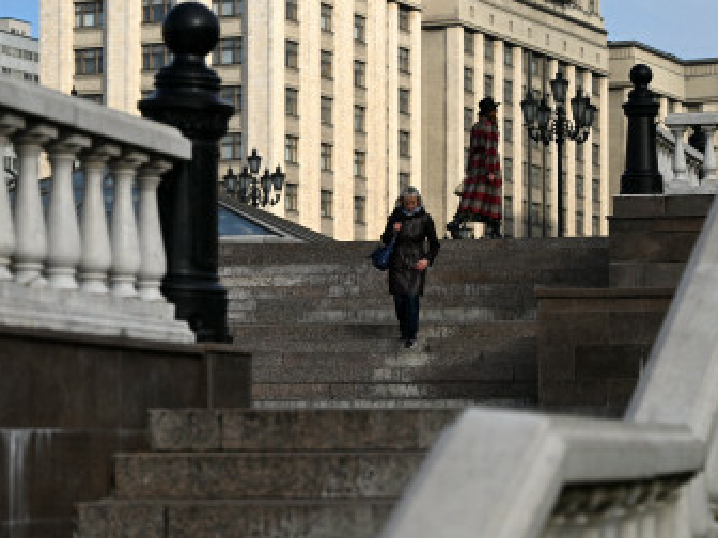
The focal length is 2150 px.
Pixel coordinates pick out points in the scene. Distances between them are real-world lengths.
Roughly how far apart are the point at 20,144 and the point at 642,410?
10.3 ft

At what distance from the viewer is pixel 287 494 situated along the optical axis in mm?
8484

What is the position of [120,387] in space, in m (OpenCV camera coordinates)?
(-1.01, 0.50, 9.05)

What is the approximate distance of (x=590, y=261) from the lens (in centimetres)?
2038

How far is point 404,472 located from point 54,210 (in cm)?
187

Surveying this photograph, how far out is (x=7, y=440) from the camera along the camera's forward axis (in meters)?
8.08

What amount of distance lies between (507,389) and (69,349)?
6.73m

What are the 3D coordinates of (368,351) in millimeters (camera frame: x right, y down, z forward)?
(71, 608, 15900)

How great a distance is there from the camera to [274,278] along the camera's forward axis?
19.5m

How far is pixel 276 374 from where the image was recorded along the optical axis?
1537 centimetres

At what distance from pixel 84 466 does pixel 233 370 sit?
5.04 feet

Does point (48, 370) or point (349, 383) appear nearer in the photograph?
point (48, 370)

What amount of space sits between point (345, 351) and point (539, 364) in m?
2.07

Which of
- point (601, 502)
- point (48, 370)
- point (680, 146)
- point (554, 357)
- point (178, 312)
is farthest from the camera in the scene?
point (680, 146)

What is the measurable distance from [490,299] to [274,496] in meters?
9.38

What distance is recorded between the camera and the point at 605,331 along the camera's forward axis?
14303 mm

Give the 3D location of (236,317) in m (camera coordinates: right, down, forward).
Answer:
(-1.02, 0.40, 17.82)

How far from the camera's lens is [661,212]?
20247mm

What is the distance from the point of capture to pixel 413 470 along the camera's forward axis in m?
8.41

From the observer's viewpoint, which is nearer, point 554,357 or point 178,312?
point 178,312

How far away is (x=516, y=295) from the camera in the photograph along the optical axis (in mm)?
17336

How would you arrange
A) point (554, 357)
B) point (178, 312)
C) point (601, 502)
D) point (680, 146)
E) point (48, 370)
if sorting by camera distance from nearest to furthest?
point (601, 502)
point (48, 370)
point (178, 312)
point (554, 357)
point (680, 146)

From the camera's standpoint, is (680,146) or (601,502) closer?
(601,502)
